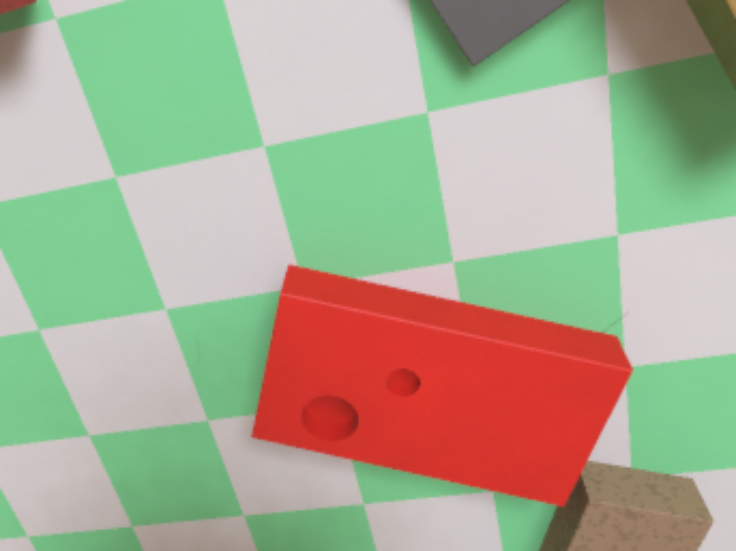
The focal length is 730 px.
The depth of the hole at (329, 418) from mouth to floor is 8 mm.
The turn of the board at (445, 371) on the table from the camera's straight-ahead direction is 80 degrees.
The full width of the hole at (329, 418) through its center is 18 mm.
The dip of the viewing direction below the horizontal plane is 62 degrees.
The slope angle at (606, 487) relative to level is 90 degrees.
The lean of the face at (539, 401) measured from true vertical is 90 degrees.
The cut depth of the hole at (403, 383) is 6 mm.
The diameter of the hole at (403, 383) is 10 mm.
